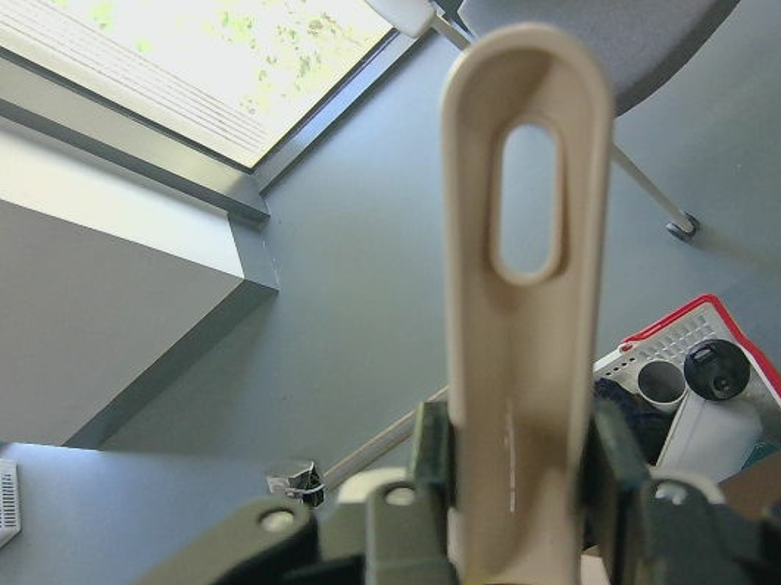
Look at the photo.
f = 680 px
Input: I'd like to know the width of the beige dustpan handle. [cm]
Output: About 2.9 cm.
